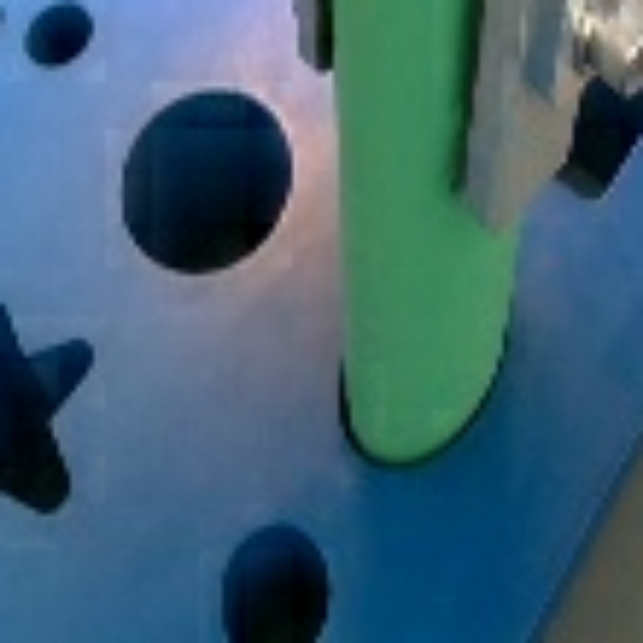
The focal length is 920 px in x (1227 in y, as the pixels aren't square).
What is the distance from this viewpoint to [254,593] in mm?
207

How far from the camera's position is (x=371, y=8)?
0.123 meters

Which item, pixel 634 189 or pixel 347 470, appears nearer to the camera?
pixel 347 470

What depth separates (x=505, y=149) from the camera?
4.99 inches

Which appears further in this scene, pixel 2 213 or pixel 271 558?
pixel 2 213

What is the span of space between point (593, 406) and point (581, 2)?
0.344 ft

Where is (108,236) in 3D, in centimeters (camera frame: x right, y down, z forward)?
(-5.2, -1.6, 22.6)

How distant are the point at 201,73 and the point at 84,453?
0.275 ft

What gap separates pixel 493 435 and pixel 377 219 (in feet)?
0.206

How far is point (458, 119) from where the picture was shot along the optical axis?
13.6 centimetres

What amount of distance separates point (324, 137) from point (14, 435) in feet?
0.321

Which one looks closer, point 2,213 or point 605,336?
point 605,336

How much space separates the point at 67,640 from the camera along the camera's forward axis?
189mm

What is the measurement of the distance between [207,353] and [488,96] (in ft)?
0.342

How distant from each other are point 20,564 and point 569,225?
136mm

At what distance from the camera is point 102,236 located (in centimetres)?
22.6

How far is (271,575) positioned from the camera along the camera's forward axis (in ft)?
0.683

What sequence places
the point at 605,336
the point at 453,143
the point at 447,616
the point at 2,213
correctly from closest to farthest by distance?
the point at 453,143
the point at 447,616
the point at 605,336
the point at 2,213

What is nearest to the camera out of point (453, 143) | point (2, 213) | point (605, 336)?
point (453, 143)

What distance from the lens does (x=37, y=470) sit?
0.807 ft

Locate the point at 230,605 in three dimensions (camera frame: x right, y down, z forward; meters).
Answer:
(-0.019, 0.045, 0.197)

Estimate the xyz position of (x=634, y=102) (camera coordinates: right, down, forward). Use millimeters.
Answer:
(88, -46, 251)

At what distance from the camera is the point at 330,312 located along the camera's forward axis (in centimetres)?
21.3
